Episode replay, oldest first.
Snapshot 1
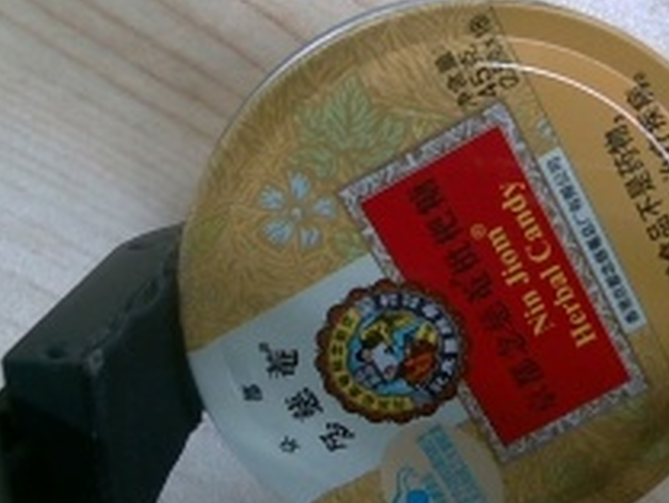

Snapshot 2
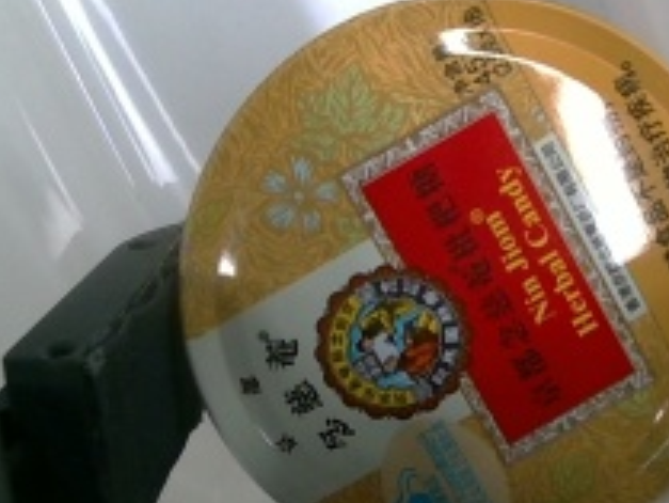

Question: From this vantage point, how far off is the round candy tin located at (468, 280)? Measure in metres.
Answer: about 0.078m

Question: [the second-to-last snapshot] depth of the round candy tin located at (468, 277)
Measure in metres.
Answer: about 0.073m

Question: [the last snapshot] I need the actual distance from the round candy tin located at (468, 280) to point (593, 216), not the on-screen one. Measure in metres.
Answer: about 0.016m

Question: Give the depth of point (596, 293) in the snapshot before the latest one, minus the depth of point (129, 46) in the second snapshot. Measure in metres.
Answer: -0.123m

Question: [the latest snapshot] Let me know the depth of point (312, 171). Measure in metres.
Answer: about 0.078m

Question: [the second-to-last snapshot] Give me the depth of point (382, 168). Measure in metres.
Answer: about 0.070m

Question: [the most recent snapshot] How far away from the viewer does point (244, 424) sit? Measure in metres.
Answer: about 0.085m

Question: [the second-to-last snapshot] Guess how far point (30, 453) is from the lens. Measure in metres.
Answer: about 0.069m

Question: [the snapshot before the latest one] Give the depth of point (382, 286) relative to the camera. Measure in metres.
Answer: about 0.074m

